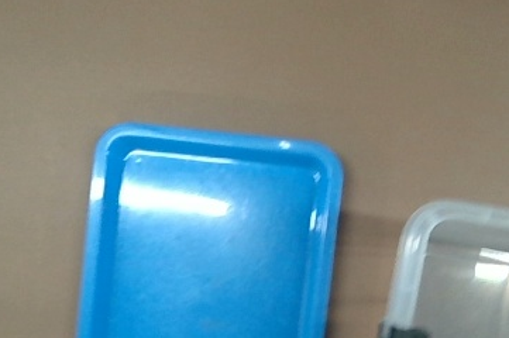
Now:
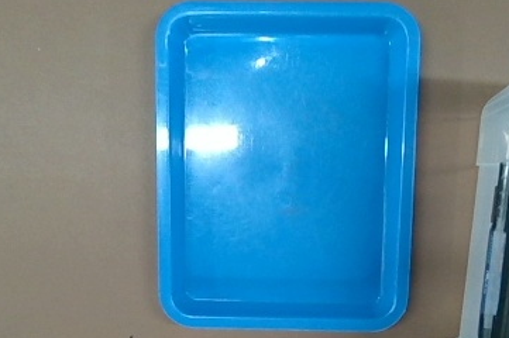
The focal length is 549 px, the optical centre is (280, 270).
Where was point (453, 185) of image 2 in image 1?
[368, 316]
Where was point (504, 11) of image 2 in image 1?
[428, 159]
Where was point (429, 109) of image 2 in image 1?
[350, 242]
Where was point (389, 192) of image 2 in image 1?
[304, 318]
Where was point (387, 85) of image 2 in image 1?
[311, 216]
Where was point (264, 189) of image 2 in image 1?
[185, 301]
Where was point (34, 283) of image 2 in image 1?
out of view
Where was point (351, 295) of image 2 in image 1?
out of view
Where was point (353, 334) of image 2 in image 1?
out of view
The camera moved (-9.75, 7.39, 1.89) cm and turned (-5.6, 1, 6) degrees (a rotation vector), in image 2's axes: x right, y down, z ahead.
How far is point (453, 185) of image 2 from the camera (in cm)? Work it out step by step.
Match in image 1: (368, 316)
Lens distortion: small
With the camera's turn undone = (368, 316) rotated by (5.6, -1, -6) degrees = (359, 253)
Shift in x = 359 - 453 = -94 px
Pixels from centre = 359 - 280 = 79 px
Depth = (focal length * move right - pixels from centre * move ahead) / shift = (549 * (-9.75) - 79 * 1.89) / (-94) = (-5352.75 - 149.31) / (-94) = -5502.06 / (-94) = 58.5 cm
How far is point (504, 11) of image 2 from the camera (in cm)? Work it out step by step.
Match in image 1: (428, 159)
Lens distortion: small
With the camera's turn undone = (428, 159) rotated by (5.6, -1, -6) degrees = (406, 88)
Shift in x = 406 - 504 = -98 px
Pixels from centre = 406 - 280 = 126 px
Depth = (focal length * move right - pixels from centre * move ahead) / shift = (549 * (-9.75) - 126 * 1.89) / (-98) = (-5352.75 - 238.14) / (-98) = -5590.89 / (-98) = 57.0 cm
